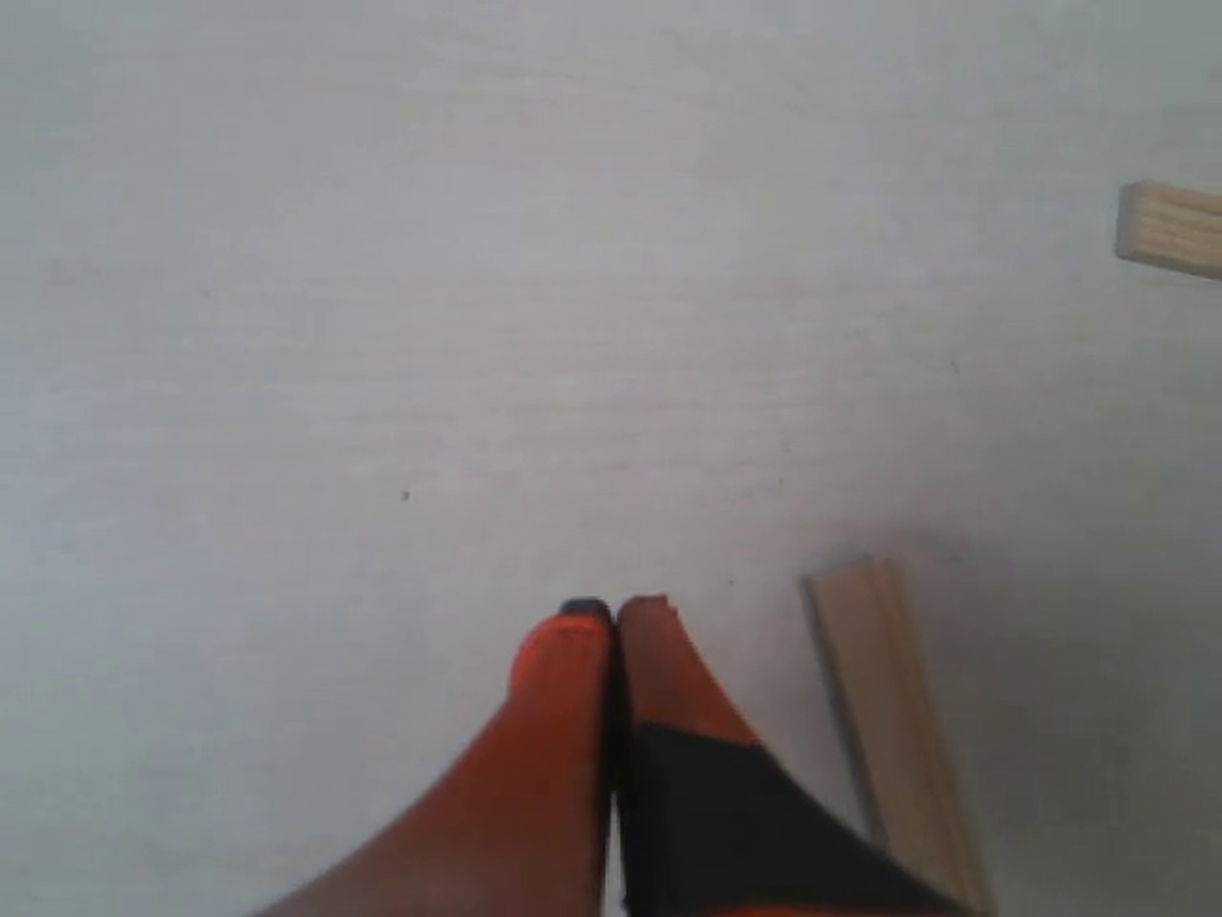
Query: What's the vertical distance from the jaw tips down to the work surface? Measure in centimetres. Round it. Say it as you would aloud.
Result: eight centimetres
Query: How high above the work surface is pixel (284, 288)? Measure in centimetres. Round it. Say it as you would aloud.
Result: zero centimetres
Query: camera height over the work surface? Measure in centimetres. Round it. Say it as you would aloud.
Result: twenty centimetres
